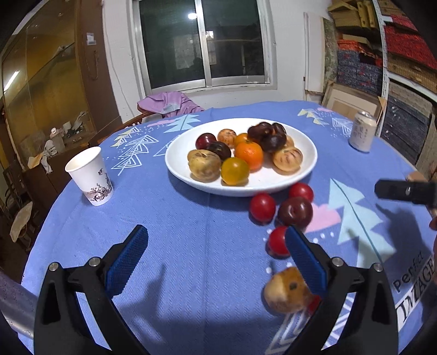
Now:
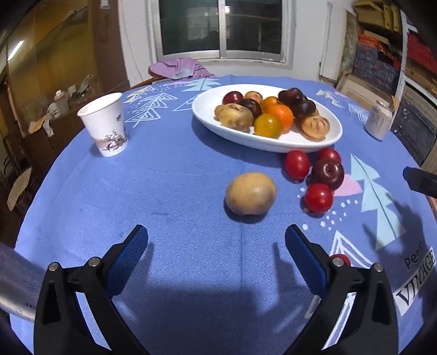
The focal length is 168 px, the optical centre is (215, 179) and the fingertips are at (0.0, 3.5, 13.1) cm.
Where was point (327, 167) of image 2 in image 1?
[292, 208]
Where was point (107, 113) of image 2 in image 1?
[90, 168]
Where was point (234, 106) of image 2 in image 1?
[201, 153]
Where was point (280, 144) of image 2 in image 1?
[243, 190]
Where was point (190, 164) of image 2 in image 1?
[163, 214]
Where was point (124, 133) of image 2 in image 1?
[107, 184]
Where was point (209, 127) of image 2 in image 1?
[179, 177]
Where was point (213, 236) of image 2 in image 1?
[179, 281]
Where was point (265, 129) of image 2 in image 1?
[230, 174]
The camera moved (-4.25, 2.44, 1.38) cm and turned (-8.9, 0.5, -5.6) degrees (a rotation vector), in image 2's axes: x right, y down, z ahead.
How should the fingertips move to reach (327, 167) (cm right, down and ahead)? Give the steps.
Same point in image 1: (292, 208)
Lens distortion: too large to triangulate
Depth: about 14.8 cm
Right of the camera: about 11.7 cm
Down from the camera: about -1.3 cm
Offset = (right, down, depth) - fingertips = (11.7, -1.3, 14.8) - (0.0, 3.5, 13.1) = (11.7, -4.8, 1.7) cm
Would closing now pinch that exact spot? no
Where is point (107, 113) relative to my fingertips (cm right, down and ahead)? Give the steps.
Same point in image 1: (90, 168)
Lens distortion: too large to triangulate
Depth: about 17.8 cm
Right of the camera: about -14.5 cm
Down from the camera: about -8.9 cm
Offset = (right, down, depth) - fingertips = (-14.5, -8.9, 17.8) - (0.0, 3.5, 13.1) = (-14.5, -12.4, 4.7) cm
Would closing now pinch that exact spot? no
